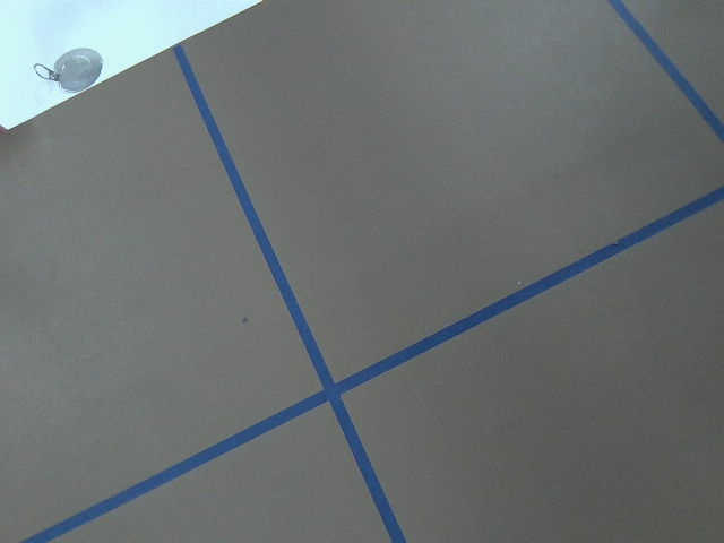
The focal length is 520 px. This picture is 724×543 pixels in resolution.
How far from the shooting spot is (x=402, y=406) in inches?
16.80

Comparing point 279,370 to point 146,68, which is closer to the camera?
point 279,370

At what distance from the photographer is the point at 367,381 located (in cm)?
43.5

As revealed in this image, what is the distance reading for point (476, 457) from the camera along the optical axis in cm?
41.0

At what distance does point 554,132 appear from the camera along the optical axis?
0.470 m

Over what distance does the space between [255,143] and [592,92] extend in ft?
1.035

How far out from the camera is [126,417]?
45.3 cm

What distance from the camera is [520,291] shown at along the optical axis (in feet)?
1.437

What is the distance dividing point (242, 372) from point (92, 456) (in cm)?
14.7

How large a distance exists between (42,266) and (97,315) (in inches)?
3.14

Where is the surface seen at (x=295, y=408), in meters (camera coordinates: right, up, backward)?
(-0.055, -0.113, -0.437)

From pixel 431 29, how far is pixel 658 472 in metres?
0.434

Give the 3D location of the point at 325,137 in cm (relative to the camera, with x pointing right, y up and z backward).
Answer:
(-3.5, 12.9, -49.8)

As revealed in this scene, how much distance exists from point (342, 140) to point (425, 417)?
261 millimetres

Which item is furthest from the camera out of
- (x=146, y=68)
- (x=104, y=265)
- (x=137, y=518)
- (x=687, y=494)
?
(x=146, y=68)

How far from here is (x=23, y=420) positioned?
1.520 ft

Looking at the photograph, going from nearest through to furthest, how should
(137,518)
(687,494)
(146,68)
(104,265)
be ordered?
1. (687,494)
2. (137,518)
3. (104,265)
4. (146,68)

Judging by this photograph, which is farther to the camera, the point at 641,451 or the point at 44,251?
the point at 44,251

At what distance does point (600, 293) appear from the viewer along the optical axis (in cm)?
42.9

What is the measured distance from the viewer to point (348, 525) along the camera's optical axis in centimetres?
40.9

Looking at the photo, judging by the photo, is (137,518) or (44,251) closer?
(137,518)

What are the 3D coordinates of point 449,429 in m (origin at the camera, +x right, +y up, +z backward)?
(0.070, -0.124, -0.417)

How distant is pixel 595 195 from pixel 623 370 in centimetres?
14.9
